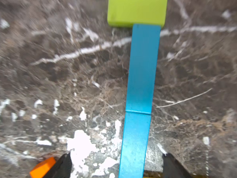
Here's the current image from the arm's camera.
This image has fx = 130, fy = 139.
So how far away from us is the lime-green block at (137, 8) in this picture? about 136 mm
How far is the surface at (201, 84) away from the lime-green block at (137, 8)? about 108 mm
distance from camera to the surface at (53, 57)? about 163 mm
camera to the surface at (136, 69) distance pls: about 145 mm
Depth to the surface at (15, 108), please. about 175 mm
